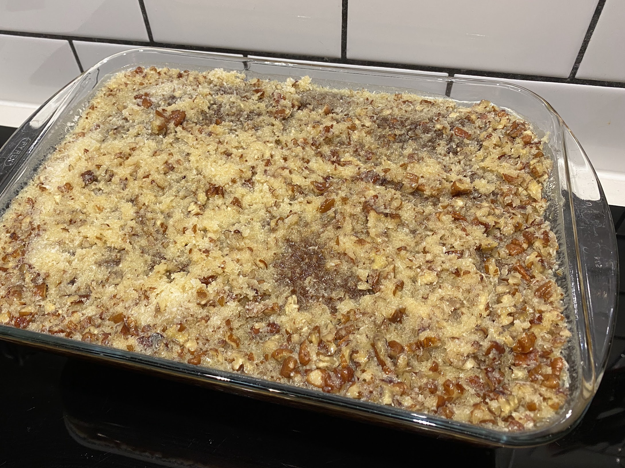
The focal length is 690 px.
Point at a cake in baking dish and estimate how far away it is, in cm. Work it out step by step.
Pixel: (294, 240)
Edges: (13, 203), (555, 282)
Span in the image = sqrt((555 - 13)**2 + (282 - 203)**2) = 548 px
Real span ~ 31.1 cm
Depth = focal length * real span / span in the image = 690 * 31.1 / 548 = 39.2 cm
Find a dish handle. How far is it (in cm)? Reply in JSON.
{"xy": [5, 168], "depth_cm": 43.9}
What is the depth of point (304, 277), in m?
0.38
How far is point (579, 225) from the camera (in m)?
0.38
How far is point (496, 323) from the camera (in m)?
0.35
